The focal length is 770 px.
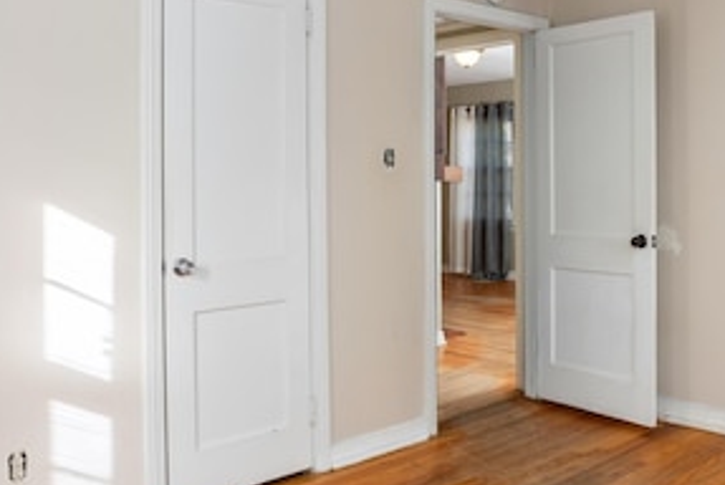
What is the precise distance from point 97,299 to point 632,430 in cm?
261

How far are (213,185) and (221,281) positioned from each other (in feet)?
1.28

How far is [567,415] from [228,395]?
6.22 ft

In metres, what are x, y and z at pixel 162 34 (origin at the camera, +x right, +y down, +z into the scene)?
(-0.73, -0.80, 3.09)

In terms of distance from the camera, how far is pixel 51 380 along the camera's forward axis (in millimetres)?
2923

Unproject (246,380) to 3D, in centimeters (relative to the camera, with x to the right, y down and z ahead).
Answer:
(-46, 57, 339)

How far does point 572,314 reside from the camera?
4.25 metres

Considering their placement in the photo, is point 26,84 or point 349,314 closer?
point 26,84

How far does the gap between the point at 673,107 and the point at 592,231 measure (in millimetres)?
804

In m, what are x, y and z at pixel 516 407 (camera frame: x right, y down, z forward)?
(0.90, 0.95, 4.38)

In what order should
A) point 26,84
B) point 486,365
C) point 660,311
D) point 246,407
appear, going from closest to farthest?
1. point 26,84
2. point 246,407
3. point 660,311
4. point 486,365

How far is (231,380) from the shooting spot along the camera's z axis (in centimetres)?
335

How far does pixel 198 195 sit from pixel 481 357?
3.05 m

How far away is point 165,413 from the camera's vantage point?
3.17 m

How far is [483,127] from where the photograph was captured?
9948mm

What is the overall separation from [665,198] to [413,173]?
139 cm

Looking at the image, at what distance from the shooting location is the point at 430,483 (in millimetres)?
3367

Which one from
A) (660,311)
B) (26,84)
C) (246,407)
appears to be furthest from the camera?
(660,311)

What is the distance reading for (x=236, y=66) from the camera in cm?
327

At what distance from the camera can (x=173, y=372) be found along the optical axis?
3.19 metres

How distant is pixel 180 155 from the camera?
3153 mm

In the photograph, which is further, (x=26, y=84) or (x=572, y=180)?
(x=572, y=180)
